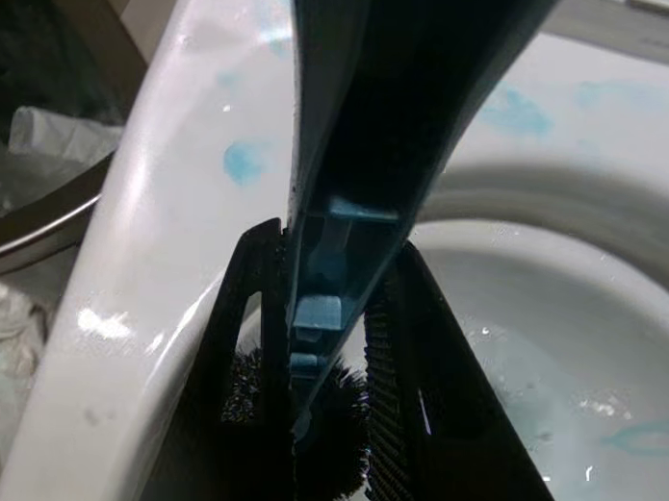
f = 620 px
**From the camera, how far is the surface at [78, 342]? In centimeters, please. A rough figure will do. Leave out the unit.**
23

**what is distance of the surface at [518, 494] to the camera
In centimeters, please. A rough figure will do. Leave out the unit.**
8

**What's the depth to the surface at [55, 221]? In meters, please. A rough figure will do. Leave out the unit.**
0.38

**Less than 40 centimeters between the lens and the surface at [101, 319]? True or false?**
true

